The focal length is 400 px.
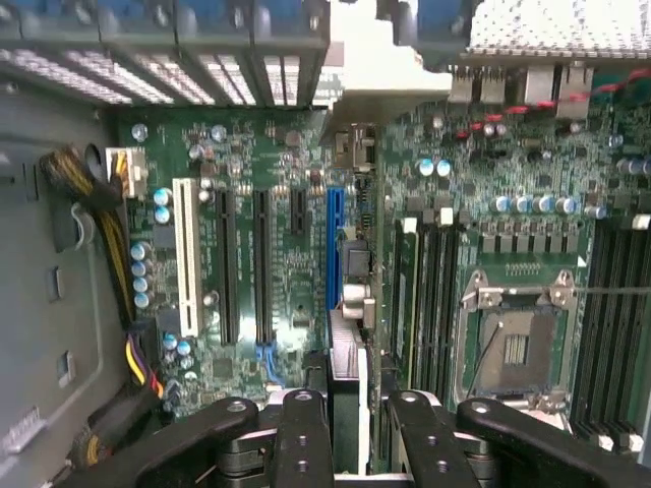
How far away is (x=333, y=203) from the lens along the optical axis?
8.70 inches

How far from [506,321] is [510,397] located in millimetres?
52

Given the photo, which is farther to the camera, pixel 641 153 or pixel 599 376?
pixel 599 376

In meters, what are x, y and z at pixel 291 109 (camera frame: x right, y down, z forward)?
(-0.018, -0.076, 0.217)

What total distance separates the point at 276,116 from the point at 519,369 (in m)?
0.21

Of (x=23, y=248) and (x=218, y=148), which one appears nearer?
(x=23, y=248)

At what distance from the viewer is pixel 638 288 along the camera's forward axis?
24.9 cm

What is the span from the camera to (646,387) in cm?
26.0

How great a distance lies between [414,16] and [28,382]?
0.602 ft

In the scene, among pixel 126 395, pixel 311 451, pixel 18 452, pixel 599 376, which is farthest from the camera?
pixel 599 376

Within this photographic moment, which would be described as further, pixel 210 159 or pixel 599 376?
pixel 599 376

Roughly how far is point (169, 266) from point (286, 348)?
3.25 inches

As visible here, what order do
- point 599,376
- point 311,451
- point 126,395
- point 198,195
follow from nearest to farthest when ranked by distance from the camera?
point 311,451
point 126,395
point 198,195
point 599,376

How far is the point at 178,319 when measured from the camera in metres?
0.23

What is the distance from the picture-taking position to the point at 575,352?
255 millimetres

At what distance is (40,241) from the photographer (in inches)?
6.22

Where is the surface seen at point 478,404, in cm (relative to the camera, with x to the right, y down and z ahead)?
(4.1, 4.1, 10.5)

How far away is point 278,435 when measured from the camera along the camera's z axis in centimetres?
8.8

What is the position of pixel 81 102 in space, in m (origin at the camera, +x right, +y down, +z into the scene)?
(-0.113, -0.069, 0.185)

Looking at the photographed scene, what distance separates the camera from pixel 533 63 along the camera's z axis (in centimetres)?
19.3

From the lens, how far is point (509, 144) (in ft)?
0.75

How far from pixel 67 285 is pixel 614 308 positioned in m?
0.31

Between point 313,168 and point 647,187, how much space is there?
203 mm
